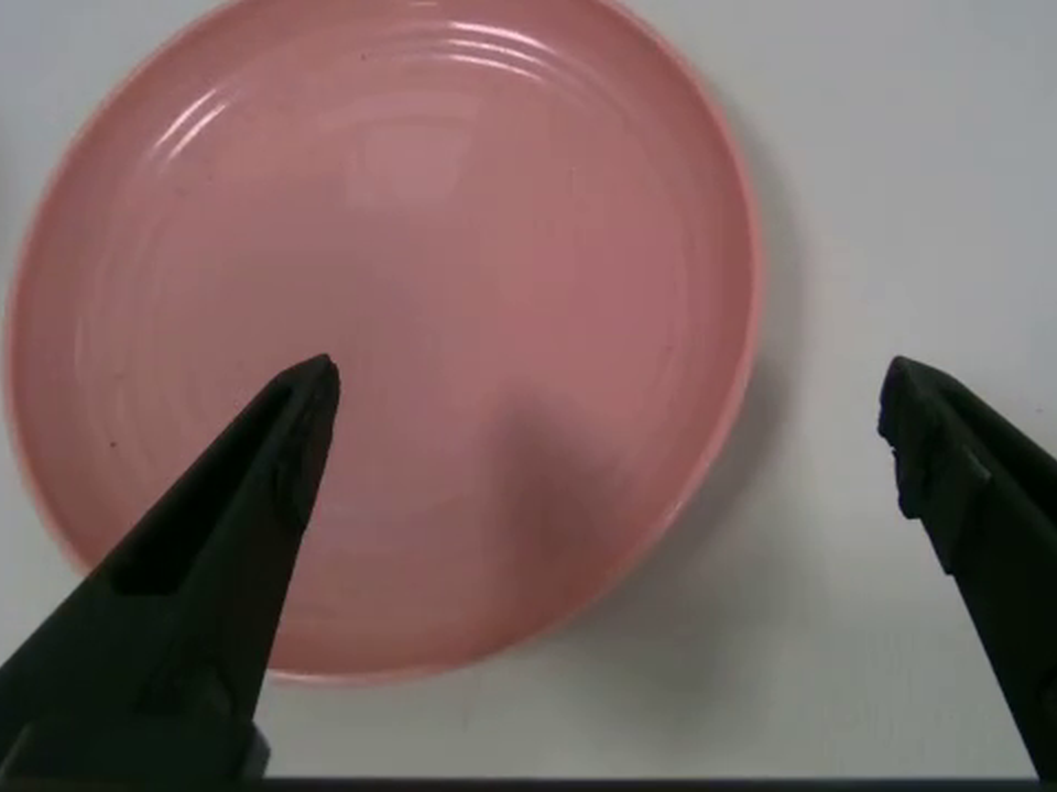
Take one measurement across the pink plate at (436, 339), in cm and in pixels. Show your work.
Real size ≈ 17.6 cm
Edge pixels: (7, 339), (754, 339)
Apparent size = 754 − 7 = 747 px
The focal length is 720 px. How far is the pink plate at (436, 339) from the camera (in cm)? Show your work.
Depth = focal length × real size ÷ apparent size = 720 × 17.6 ÷ 747 = 17.0 cm
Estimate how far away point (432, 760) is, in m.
0.152
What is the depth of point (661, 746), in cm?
14.7
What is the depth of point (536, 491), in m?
0.164
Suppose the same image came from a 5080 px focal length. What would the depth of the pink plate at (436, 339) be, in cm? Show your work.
Depth = focal length × real size ÷ apparent size = 5080 × 17.6 ÷ 747 = 119.7 cm
